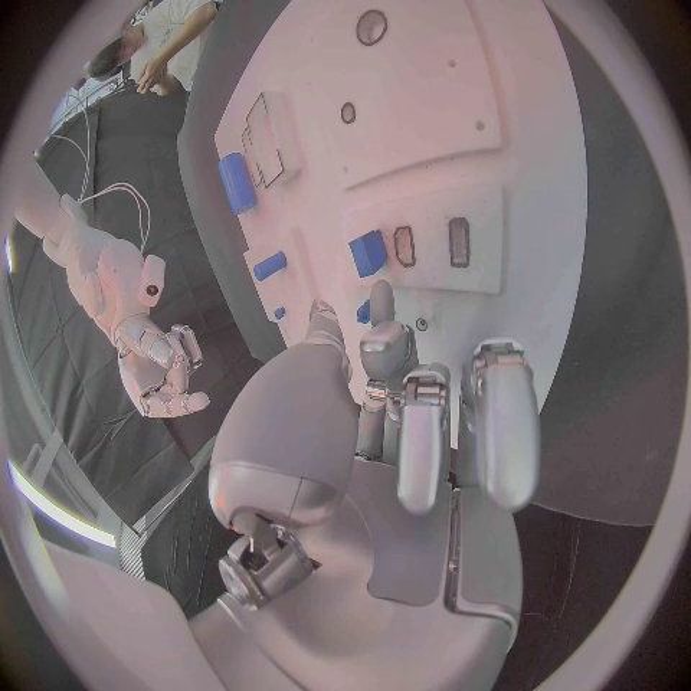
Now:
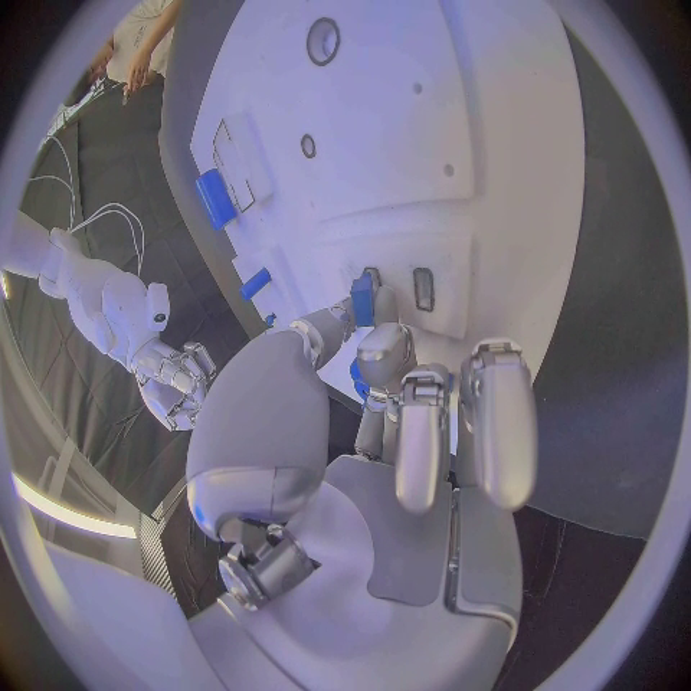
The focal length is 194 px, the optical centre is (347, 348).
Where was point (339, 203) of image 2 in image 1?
[374, 164]
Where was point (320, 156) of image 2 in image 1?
[359, 120]
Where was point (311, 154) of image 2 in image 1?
[350, 120]
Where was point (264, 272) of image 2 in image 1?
[279, 255]
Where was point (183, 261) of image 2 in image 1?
[188, 269]
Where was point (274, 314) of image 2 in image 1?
[283, 307]
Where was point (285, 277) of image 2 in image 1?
[301, 259]
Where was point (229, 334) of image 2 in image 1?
[228, 351]
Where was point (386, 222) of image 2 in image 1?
[420, 180]
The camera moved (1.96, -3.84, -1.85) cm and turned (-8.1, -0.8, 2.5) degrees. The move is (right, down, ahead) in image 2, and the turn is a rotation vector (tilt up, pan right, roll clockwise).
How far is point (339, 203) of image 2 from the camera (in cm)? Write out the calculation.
Same point in image 1: (374, 164)
Lens distortion: too large to triangulate
Estimated depth: about 10.9 cm
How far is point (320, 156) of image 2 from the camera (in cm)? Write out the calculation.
Same point in image 1: (359, 120)
Lens distortion: too large to triangulate
Estimated depth: about 9.5 cm
